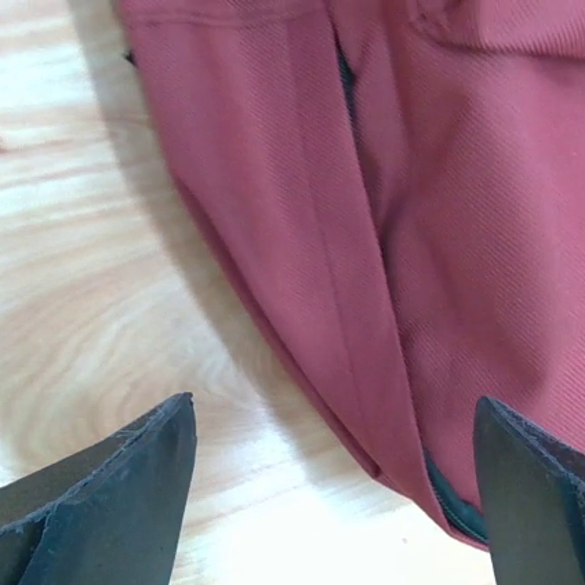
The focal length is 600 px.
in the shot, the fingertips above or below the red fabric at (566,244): below
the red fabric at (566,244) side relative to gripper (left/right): right
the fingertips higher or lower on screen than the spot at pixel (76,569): higher
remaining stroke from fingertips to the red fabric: 4.8 cm
